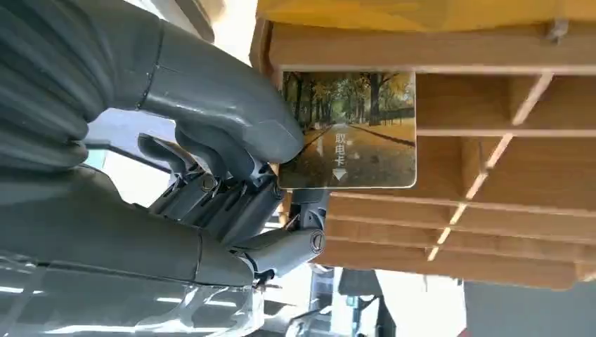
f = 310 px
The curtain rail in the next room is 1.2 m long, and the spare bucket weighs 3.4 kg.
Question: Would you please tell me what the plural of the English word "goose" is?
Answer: The plural of "goose" is "geese".

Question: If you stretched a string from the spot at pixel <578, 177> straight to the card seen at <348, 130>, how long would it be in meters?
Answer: 0.139 m

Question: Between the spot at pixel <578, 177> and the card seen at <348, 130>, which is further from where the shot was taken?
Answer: the spot at pixel <578, 177>

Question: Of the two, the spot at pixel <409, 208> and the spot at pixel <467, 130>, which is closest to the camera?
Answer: the spot at pixel <467, 130>

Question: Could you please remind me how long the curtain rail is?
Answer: 1.2 m

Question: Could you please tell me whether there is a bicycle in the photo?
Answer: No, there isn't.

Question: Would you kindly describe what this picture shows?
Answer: A dark grey robotic hand holds a card printed with a tree-lined autumn scene, with a wooden unit of open compartments behind it.

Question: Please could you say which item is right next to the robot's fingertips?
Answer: The card with trees on it

